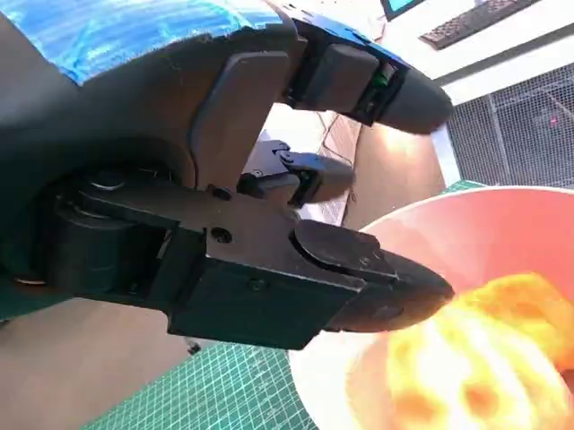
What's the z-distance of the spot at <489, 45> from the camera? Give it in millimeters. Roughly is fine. approx. 800 millimeters
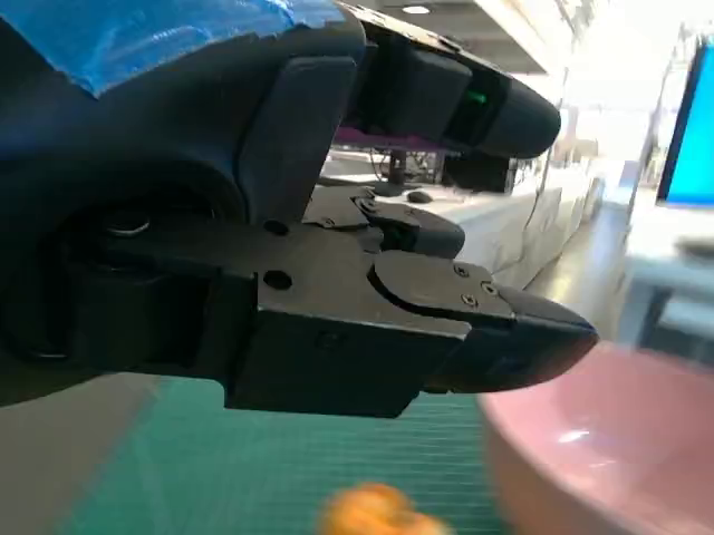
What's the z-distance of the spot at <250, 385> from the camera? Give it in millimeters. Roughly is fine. approx. 67 millimeters
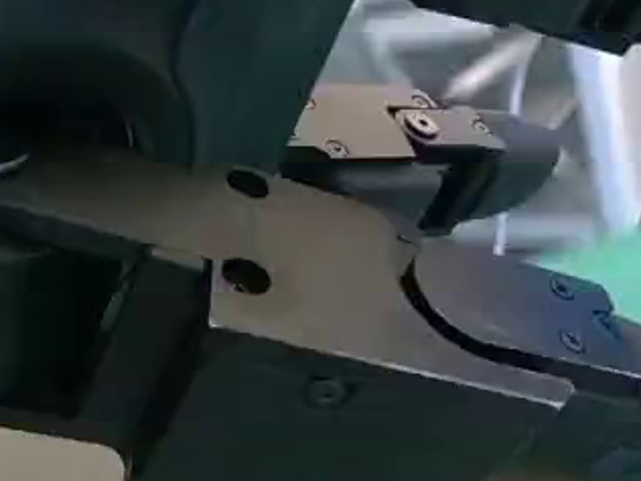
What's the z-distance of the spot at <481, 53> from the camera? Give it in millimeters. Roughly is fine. approx. 1036 millimeters
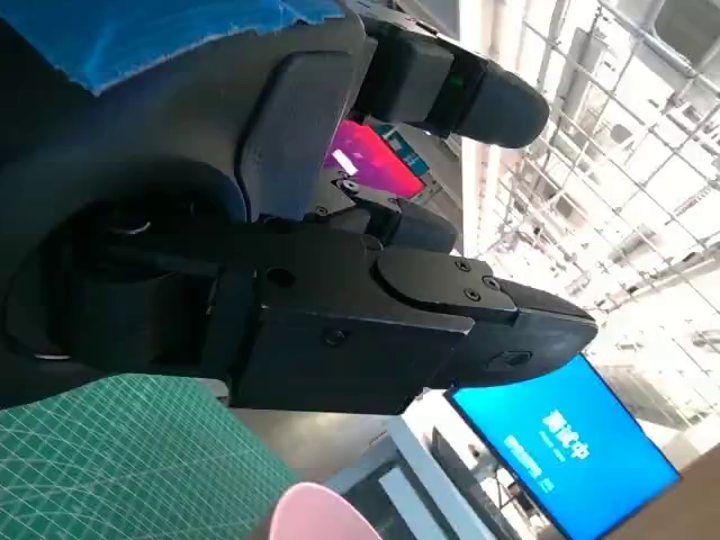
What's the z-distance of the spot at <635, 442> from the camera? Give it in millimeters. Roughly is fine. approx. 1156 millimeters
